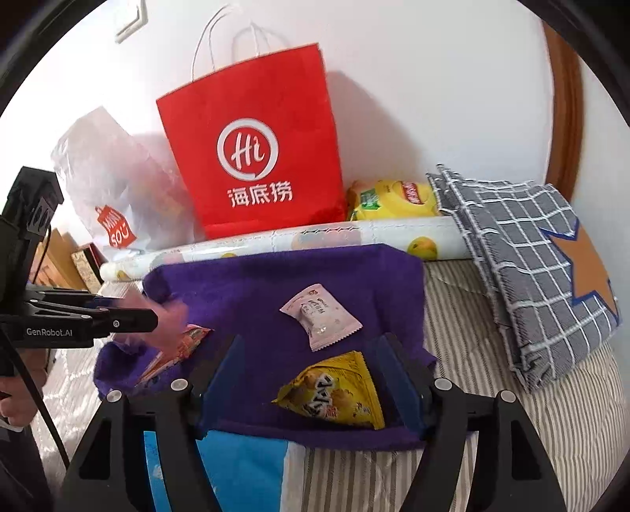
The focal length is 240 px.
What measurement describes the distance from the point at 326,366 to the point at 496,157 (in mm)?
461

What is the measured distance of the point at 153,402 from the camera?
62 mm

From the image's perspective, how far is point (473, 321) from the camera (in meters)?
0.21

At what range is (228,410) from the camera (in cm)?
18.1

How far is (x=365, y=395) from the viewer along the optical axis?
160 mm

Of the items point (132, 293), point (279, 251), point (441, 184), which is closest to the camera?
point (132, 293)

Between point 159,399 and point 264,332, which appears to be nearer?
point 159,399

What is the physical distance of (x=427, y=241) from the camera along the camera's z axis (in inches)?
10.62

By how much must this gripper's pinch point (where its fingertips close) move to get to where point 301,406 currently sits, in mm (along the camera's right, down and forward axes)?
(-8, 55, 20)

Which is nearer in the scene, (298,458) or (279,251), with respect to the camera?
(298,458)

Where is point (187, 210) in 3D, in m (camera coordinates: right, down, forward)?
(-0.216, -0.111, 0.372)

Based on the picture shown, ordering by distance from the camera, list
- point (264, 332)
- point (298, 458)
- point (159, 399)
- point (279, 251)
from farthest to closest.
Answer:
point (279, 251), point (264, 332), point (298, 458), point (159, 399)

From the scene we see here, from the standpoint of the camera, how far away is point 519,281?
17.2cm

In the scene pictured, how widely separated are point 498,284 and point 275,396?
0.23 metres

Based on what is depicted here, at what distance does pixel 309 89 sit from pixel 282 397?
0.29 m

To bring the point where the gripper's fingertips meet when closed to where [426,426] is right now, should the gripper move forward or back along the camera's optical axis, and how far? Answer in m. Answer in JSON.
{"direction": "back", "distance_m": 0.069}

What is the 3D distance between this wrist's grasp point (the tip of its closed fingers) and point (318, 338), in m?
0.09

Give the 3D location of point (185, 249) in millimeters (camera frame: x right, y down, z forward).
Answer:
(-186, -36, 323)

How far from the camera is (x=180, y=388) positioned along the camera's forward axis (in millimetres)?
69

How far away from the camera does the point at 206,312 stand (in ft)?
0.91

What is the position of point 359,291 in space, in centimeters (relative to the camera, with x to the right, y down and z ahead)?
(5.2, 1.9, 26.0)

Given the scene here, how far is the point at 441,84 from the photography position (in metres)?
0.25

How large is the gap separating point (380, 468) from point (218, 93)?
1.324ft

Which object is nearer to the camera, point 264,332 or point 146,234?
point 264,332

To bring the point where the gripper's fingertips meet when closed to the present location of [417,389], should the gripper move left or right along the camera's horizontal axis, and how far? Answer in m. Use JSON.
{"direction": "right", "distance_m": 0.035}

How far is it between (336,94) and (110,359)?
0.48 meters

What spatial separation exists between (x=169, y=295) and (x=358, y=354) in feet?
0.91
